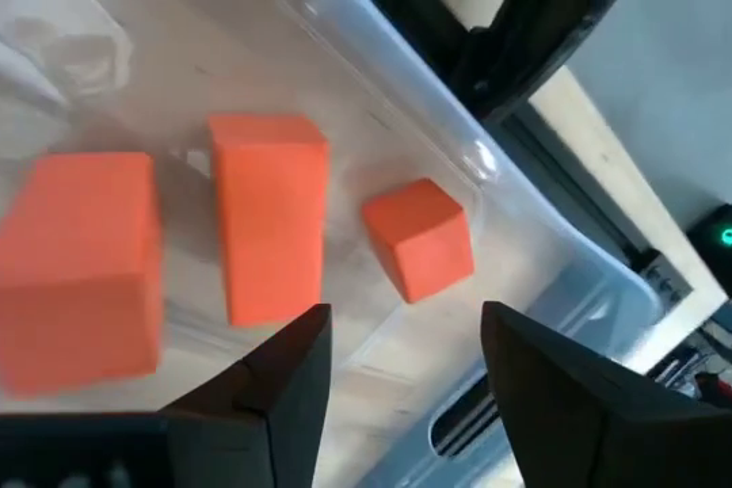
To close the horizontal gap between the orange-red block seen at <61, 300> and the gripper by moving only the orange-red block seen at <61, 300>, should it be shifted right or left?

right

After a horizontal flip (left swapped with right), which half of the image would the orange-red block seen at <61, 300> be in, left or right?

right

